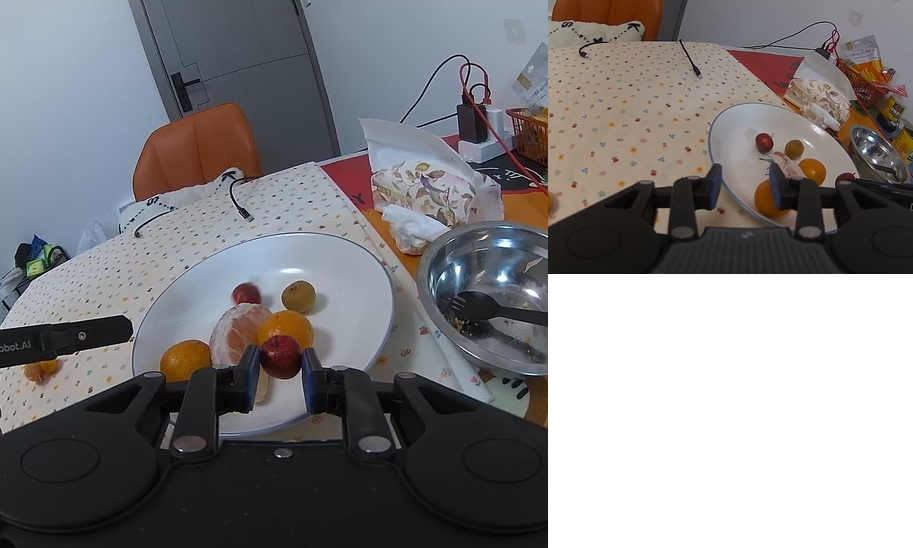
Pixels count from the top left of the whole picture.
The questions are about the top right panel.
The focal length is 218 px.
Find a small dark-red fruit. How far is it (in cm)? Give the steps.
Location: (764, 143)
Edges: (764, 133), (764, 154)
Span in pixels = 154 - 133 = 21 px
Actual span ~ 2.9 cm
Distance = focal length * actual span / span in pixels = 218 * 2.9 / 21 = 30.1 cm
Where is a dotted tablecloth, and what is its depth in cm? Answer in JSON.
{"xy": [617, 103], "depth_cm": 26.7}
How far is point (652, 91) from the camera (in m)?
0.318
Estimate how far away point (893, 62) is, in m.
0.651
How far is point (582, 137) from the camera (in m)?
0.200
